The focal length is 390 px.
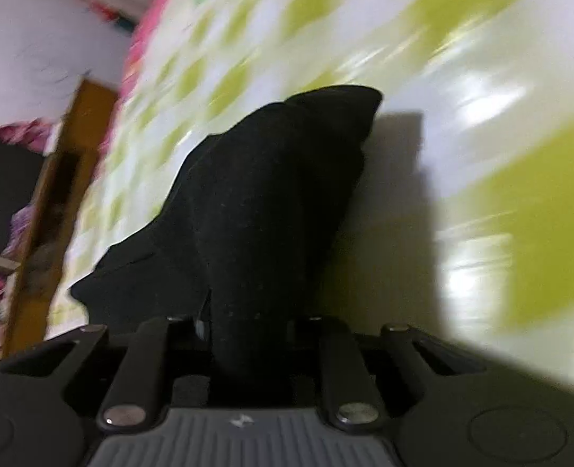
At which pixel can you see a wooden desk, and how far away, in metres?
(54, 210), 1.436 metres

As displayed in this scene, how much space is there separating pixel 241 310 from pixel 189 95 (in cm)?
41.5

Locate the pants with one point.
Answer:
(273, 188)

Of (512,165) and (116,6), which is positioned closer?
(512,165)

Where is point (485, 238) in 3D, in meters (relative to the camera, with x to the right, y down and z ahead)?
(0.065, 0.002, 0.119)

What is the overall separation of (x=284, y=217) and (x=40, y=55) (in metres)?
2.40

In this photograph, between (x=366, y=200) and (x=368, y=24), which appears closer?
(x=366, y=200)

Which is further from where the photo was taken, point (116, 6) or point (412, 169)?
point (116, 6)

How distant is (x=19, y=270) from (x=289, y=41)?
1.34 meters

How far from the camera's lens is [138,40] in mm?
1133

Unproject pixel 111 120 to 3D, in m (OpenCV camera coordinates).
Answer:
(-0.730, -0.472, 1.498)

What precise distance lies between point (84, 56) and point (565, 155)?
248.1cm

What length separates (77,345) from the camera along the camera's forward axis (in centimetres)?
7.6

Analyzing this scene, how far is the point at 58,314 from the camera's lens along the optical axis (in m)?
0.83

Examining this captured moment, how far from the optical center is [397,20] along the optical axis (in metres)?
0.18

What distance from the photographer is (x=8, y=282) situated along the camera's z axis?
4.391 feet

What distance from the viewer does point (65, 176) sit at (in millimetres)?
1447

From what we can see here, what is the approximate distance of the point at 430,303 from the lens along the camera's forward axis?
131mm

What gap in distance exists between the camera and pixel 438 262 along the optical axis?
0.13 metres
